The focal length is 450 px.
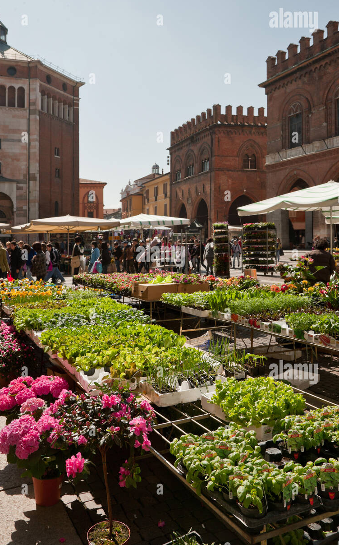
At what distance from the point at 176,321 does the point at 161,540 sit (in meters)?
7.47

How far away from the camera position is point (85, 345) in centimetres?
451

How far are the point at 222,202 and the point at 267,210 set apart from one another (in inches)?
1286

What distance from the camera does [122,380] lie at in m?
3.82

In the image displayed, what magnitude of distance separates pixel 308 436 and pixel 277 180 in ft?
99.7

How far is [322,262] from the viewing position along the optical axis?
8.16 meters

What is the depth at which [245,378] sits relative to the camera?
4289mm

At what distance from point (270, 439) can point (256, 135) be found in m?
42.9

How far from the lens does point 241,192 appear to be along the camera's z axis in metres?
42.8

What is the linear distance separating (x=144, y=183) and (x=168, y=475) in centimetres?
6724

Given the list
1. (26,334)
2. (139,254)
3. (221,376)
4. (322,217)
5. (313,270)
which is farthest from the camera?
(322,217)

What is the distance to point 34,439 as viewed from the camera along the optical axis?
10.2 feet

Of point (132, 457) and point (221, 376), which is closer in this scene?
point (132, 457)

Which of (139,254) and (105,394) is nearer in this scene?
(105,394)

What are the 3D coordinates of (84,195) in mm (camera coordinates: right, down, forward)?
(-13736, -12348, 71964)

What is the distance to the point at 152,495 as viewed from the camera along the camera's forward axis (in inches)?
145

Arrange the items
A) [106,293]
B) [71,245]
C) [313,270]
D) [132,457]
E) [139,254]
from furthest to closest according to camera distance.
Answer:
[71,245] > [139,254] > [106,293] > [313,270] > [132,457]

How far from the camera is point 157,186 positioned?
63.0 meters

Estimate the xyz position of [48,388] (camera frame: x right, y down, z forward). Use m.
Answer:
(-1.13, 1.08, 4.16)

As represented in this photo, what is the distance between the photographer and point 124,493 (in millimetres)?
3705

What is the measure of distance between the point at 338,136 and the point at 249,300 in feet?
77.8

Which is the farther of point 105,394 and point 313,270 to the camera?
point 313,270

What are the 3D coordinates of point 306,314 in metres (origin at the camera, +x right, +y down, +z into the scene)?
(1.72, 0.52, 5.65)
